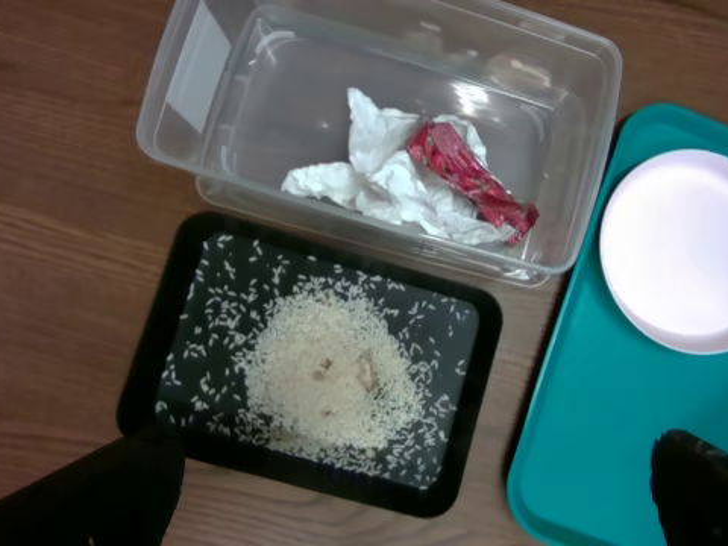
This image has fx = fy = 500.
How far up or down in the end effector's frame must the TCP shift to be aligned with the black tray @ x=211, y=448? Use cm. The gripper should go 23.6 centimeters down.
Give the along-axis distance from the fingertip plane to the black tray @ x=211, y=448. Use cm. That'd be 23.1 centimeters.
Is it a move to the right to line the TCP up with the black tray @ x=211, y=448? Nope
